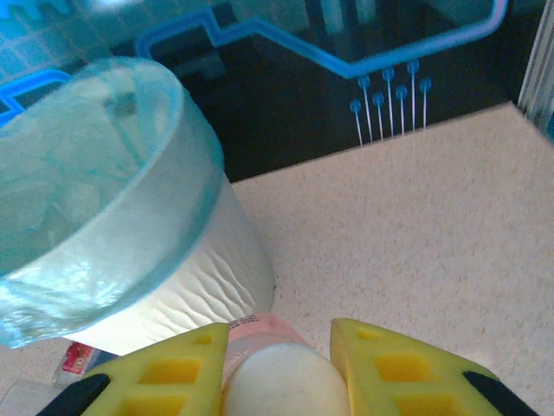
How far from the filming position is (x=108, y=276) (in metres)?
0.241

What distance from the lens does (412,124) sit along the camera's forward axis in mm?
577

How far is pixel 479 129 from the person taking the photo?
54.8cm

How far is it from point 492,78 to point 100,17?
22.34 inches

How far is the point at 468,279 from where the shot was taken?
1.352 feet

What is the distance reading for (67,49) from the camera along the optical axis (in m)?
0.445

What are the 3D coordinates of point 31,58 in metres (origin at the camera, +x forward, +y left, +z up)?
(0.449, 0.331, 0.205)

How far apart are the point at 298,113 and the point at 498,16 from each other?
11.81 inches

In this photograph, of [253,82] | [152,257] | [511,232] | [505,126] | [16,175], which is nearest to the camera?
[152,257]

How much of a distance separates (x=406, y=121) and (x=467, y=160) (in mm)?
118

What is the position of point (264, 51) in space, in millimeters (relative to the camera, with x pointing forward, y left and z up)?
(468, 19, 221)

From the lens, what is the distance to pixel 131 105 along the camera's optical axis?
0.388m

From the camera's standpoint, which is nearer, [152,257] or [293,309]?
[152,257]

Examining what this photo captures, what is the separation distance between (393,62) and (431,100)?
0.336ft

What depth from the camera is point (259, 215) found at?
57.9 cm

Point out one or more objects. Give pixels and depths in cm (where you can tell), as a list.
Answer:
- pink bottle (260,331)
- bin (131,217): 22.9 cm

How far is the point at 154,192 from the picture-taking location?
0.237 meters

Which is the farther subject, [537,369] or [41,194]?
[41,194]
